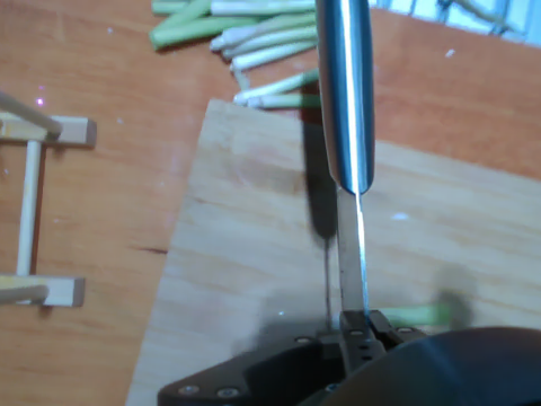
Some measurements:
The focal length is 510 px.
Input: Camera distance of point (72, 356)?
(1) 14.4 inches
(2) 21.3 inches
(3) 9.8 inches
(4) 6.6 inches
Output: (1)
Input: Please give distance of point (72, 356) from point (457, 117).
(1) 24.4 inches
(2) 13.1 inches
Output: (2)
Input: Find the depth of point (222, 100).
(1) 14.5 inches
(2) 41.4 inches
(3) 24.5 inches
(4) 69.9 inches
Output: (1)
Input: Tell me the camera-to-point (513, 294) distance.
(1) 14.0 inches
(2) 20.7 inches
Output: (1)
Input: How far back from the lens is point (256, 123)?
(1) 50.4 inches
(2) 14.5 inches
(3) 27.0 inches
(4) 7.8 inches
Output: (2)
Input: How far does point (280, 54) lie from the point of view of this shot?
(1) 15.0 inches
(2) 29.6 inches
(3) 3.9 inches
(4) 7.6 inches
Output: (1)
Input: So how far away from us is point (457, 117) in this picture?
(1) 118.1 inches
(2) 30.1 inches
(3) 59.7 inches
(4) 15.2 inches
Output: (4)
